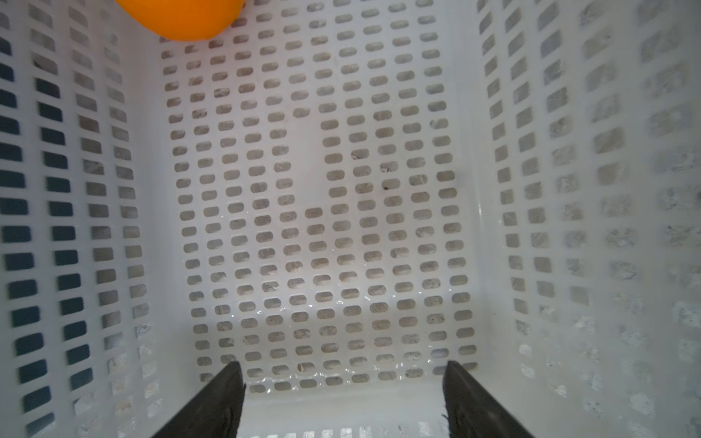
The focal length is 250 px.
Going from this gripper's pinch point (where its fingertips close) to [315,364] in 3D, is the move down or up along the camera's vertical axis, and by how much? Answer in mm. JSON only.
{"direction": "down", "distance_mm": 25}

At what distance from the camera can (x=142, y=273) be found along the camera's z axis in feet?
0.451

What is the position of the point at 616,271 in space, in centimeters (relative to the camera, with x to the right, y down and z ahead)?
(9.8, 1.3, 8.7)

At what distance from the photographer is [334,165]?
148 mm

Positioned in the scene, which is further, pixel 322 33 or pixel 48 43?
pixel 322 33

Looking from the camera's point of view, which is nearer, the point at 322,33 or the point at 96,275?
the point at 96,275

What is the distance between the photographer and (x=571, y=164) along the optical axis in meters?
0.099

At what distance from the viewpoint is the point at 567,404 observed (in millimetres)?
106

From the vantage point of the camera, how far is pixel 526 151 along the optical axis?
0.383 ft

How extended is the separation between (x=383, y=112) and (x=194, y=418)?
15.3 centimetres

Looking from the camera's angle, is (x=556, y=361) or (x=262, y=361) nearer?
(x=556, y=361)

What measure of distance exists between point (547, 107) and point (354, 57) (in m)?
0.102

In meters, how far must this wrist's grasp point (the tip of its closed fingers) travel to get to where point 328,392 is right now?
0.067

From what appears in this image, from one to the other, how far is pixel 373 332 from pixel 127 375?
132mm

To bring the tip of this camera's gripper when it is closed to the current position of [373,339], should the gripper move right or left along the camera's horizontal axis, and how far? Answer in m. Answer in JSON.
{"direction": "right", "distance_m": 0.020}

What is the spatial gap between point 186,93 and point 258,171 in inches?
2.48

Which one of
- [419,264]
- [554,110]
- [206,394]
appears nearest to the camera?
[206,394]

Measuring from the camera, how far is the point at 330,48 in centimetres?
14.8

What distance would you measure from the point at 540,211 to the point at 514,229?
0.016 m

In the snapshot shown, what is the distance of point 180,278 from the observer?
150mm

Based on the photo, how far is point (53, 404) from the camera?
0.333ft

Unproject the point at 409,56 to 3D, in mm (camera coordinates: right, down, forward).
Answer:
(41, -96, 145)

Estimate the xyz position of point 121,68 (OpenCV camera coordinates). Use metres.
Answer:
(-0.117, -0.082, 0.133)

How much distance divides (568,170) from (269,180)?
145 mm

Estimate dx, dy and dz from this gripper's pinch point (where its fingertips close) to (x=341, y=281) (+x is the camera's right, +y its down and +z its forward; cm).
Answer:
(0.0, -2.2, 5.3)

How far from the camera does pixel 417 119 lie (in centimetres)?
14.5

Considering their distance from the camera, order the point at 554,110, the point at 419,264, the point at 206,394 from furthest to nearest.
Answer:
the point at 419,264 → the point at 554,110 → the point at 206,394
